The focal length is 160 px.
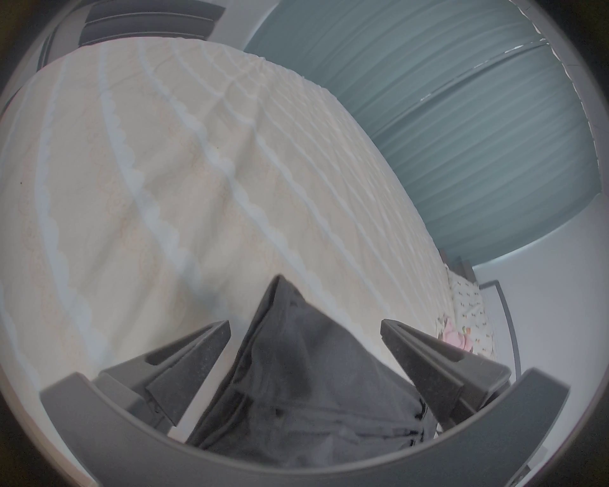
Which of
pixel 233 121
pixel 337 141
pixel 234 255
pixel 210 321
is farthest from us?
pixel 337 141

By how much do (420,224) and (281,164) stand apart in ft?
3.289

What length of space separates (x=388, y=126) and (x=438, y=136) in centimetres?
41.1

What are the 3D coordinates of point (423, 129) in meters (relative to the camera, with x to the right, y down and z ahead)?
(0.925, -0.889, 0.936)

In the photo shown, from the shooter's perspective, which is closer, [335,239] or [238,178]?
[238,178]

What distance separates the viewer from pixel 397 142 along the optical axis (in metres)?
1.090

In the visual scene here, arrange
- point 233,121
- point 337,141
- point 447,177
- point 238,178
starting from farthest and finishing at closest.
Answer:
point 447,177
point 337,141
point 233,121
point 238,178

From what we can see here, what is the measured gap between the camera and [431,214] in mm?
1271

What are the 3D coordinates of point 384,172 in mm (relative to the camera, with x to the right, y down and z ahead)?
(378, -335, 686)

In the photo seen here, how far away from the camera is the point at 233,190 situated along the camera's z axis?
13.9 cm

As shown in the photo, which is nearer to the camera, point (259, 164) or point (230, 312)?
point (230, 312)

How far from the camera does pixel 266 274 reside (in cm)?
13.3

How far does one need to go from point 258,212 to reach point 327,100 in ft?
2.757

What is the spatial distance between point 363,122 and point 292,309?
1514 millimetres

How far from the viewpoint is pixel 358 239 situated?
25.6 centimetres

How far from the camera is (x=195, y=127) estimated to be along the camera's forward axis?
130 mm

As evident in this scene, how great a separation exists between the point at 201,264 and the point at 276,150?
0.176 m

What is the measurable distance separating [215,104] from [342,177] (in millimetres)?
247

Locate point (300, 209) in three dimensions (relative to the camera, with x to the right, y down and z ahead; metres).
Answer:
(-0.004, -0.040, 0.190)

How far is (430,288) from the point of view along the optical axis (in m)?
0.509

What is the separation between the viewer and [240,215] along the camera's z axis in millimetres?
135

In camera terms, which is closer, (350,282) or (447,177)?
(350,282)

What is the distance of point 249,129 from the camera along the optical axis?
0.183m
